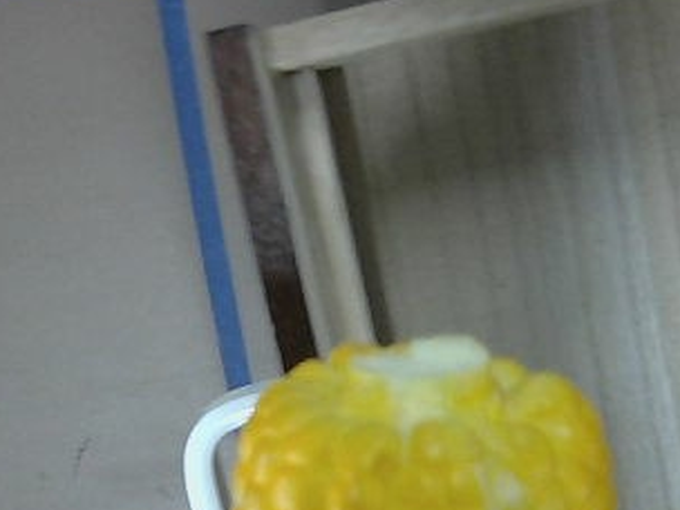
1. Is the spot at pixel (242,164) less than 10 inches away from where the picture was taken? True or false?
True.
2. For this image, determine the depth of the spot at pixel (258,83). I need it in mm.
The camera is 218 millimetres from the spot at pixel (258,83).
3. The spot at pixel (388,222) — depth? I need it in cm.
Close to 28.7 centimetres.
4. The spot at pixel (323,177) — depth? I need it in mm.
Its depth is about 255 millimetres.
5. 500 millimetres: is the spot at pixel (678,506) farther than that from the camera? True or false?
False.
